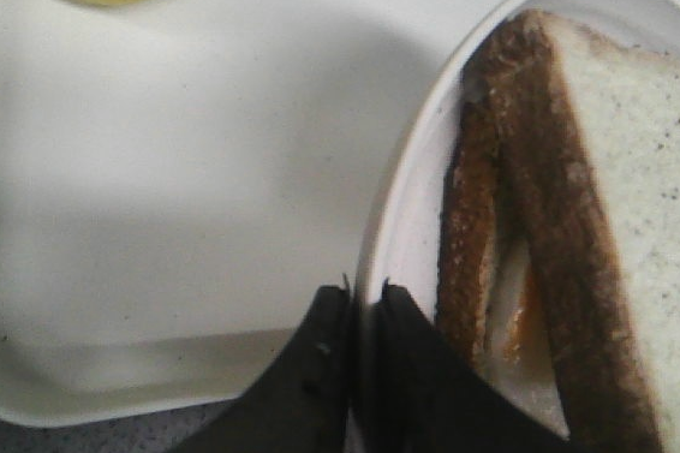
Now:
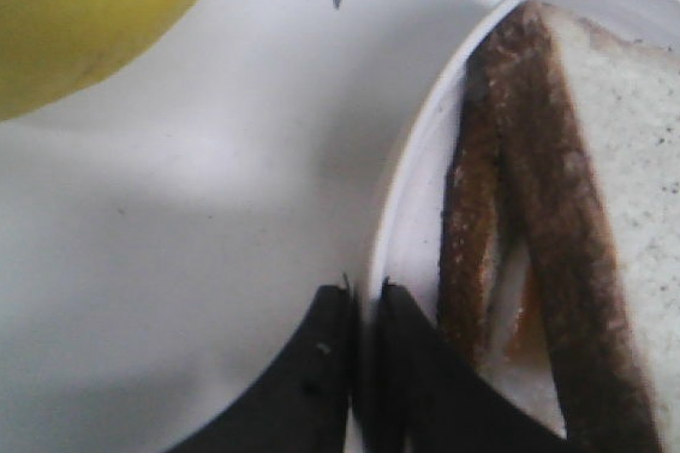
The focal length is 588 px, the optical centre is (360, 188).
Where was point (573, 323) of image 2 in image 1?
moved
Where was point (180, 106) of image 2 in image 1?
[217, 23]
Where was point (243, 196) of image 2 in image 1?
[262, 91]
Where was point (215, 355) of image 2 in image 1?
[249, 195]
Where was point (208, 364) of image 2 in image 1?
[244, 201]
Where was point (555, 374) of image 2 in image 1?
moved
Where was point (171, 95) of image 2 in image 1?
[210, 15]
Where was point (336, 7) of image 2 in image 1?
out of view
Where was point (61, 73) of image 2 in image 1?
out of view
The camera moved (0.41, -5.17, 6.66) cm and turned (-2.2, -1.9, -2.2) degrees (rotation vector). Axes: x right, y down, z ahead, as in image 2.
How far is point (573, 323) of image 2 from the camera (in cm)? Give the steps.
Match in image 1: it moved, so can't triangulate
Estimated depth ≈ 13.1 cm
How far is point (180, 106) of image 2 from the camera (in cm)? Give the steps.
Match in image 1: (217, 23)
Lens distortion: small
Corrected for the turn = (217, 23) rotated by (2.2, 1.9, 2.2) degrees = (243, -5)
Parallax in y = -5 - 106 = -111 px
Pixels from centre = -5 - 188 = -193 px
Depth = (focal length · move down - pixels from centre · move ahead) / parallax = (588 · (-5.17) - (-193) · 6.66) / (-111) = (-3039.96 - (-1285.38)) / (-111) = -1754.58 / (-111) = 15.8 cm
